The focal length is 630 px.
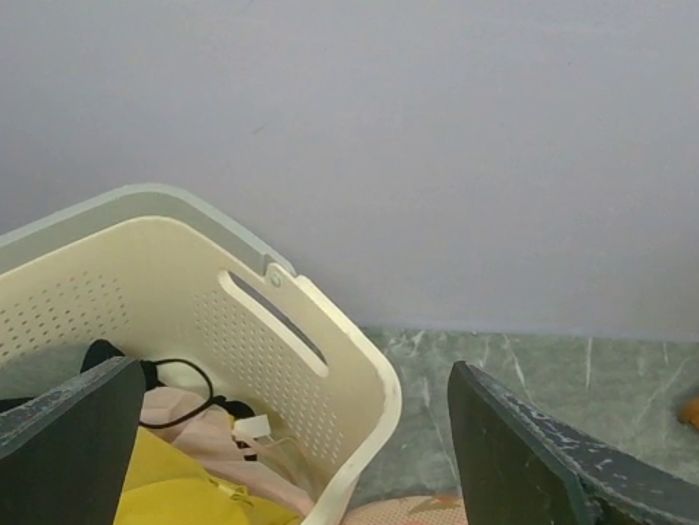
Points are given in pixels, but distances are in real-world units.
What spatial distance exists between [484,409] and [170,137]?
415 millimetres

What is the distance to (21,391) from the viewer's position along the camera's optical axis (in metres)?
0.459

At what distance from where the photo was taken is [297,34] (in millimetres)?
428

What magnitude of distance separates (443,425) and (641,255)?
0.778 ft

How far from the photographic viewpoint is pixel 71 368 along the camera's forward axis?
496mm

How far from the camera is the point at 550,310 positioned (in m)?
0.632

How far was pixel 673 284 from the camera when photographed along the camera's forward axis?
0.611 metres

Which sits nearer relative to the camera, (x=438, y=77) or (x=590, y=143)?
(x=438, y=77)

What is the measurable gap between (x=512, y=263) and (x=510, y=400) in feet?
1.588

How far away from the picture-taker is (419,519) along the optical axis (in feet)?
1.498

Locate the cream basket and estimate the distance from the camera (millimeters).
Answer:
[345,370], 394 millimeters

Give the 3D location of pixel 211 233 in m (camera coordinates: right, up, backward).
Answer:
(-0.098, 0.020, -0.443)

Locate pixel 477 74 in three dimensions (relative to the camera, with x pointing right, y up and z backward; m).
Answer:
(0.089, 0.131, -0.453)

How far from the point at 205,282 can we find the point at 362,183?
149 millimetres

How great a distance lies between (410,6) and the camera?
41.7 centimetres

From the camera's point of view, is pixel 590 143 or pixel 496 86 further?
pixel 590 143

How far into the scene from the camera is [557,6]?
42.1 cm

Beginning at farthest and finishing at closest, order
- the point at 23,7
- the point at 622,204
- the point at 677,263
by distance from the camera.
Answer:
1. the point at 677,263
2. the point at 622,204
3. the point at 23,7
